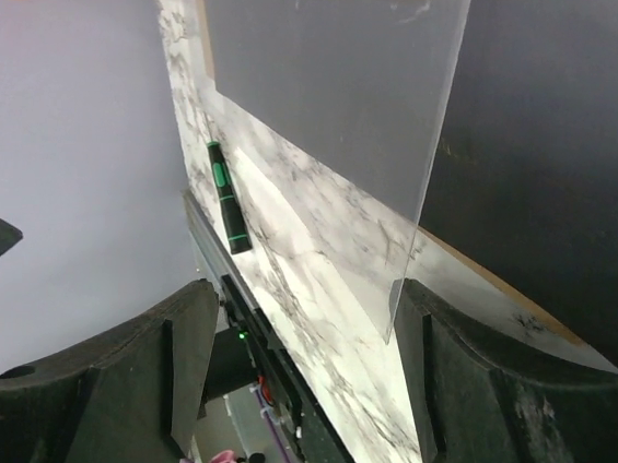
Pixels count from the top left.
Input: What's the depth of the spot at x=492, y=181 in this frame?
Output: 108 mm or so.
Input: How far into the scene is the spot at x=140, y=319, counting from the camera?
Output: Looks like 106 mm.
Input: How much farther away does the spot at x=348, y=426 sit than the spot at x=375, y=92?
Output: The spot at x=348, y=426 is 132 mm farther back.
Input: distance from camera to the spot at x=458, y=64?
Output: That's 108 mm.
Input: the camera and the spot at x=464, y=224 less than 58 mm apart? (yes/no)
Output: No
